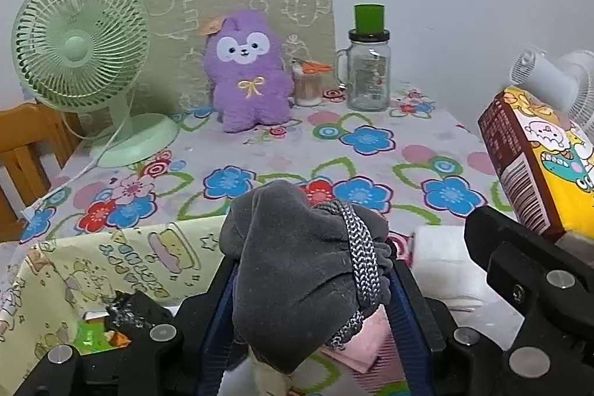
- If paper is unrolled rightward across the image from beyond both, which of the grey drawstring pouch or the green desk fan vanishes under it first?
- The green desk fan.
- If the camera's view of one object were obstructed by the other after lining them up, which would be doing the obstructing, the grey drawstring pouch or the green lid?
- The grey drawstring pouch.
- If the robot kept only the right half of the image, would the green desk fan still be visible?
- No.
- After swapping the purple plush toy with the green lid, is the green lid on the left or right side of the purple plush toy, as seen by the camera?
- Left.
- If a second camera were placed far out along the first camera's view direction, facing back at it, which object would it see as more distant, the grey drawstring pouch or the purple plush toy?
- The grey drawstring pouch.
- With x increasing to the right across the image, is the x-coordinate of the purple plush toy less than that of the green lid?
- Yes.
